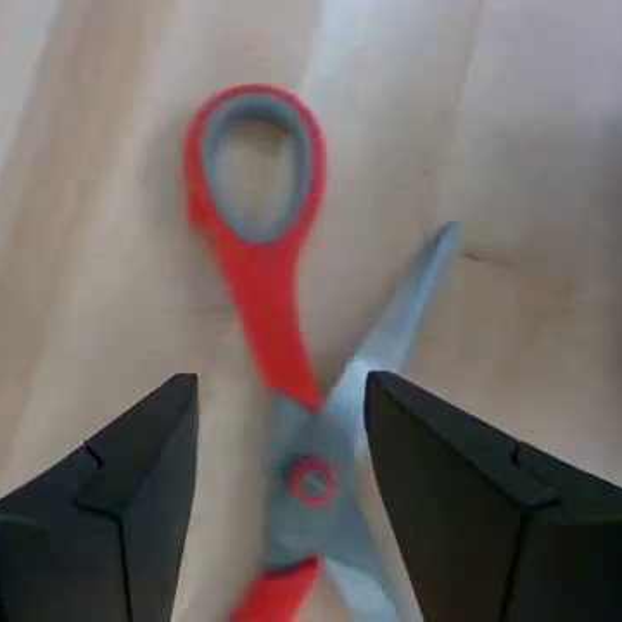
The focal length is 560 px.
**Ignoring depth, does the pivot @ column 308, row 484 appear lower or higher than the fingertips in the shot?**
The pivot @ column 308, row 484 is lower in the shot.

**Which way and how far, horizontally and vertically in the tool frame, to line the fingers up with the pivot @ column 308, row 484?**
Shift 6mm right and 34mm down.

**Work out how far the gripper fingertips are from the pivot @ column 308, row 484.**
Something like 39mm.

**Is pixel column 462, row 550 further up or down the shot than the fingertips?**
Pixel column 462, row 550 is further down in the shot.

